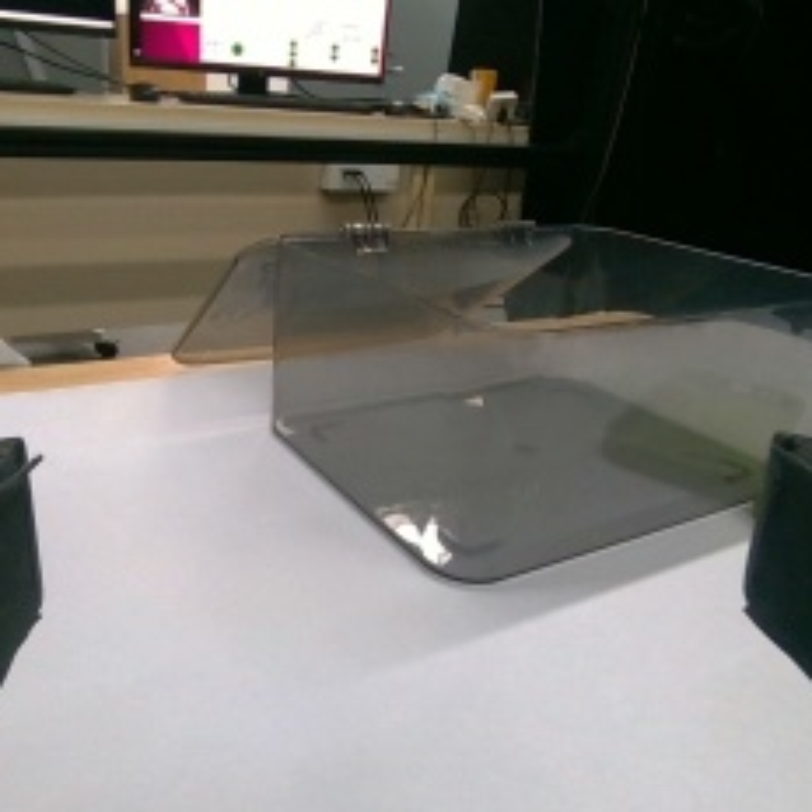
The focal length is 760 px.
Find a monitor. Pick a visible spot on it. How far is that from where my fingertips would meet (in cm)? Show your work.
Where the fingertips would meet: pixel (379, 462), depth ≈ 11.2 cm
Monitor: pixel (260, 40), depth ≈ 175.0 cm
Ahead = object depth - fingertip depth = 175.0 - 11.2 = 163.8 cm
Right of the fingertips ≈ -11.8 cm
Down from the fingertips ≈ -88.2 cm
Straight-line distance = sqrt(ahead^2 + right^2 + down^2) = sqrt(163.8^2 + (-11.8)^2 + (-88.2)^2) = 186.4 cm
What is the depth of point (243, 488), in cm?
33.4
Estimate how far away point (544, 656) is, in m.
0.244
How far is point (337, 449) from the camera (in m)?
0.328
